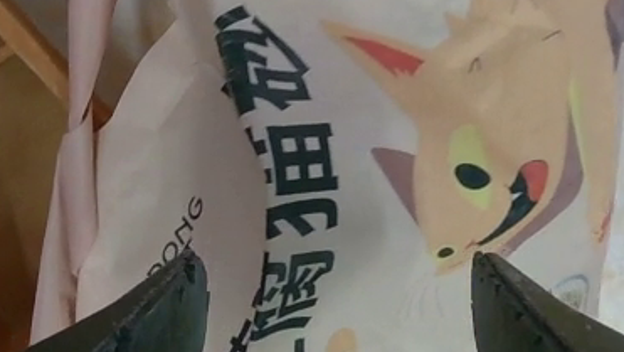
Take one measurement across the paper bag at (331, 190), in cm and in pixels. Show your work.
Actual size ~ 19.1 cm
Endpoints: (97, 157), (608, 230)
Size in the image = sqrt((608 - 97)**2 + (230 - 157)**2) = 516 px
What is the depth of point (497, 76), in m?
0.197
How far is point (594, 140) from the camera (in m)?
0.228
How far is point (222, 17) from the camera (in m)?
0.160
